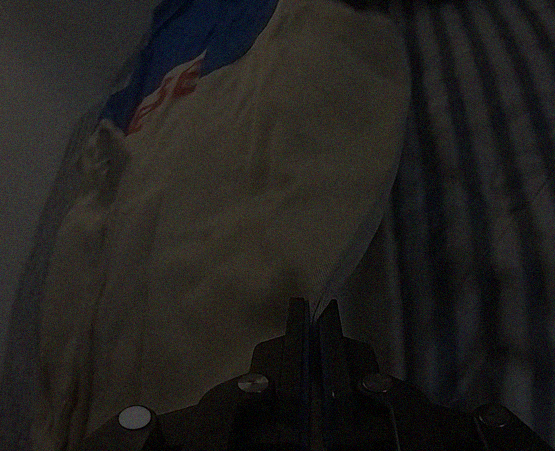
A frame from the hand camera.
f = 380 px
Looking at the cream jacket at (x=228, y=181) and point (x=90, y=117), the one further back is point (x=90, y=117).
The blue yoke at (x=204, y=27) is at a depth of 0.492 metres.
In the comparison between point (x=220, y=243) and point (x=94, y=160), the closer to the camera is point (x=220, y=243).
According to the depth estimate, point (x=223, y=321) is 0.211 metres from the camera.
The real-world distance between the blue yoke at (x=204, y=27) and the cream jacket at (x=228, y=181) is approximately 0.339 metres.
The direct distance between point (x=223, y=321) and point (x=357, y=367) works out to 0.133 metres.
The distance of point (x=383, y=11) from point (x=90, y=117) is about 0.634 metres.
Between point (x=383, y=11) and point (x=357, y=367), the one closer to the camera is point (x=357, y=367).
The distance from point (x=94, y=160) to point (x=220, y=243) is 0.305 metres.
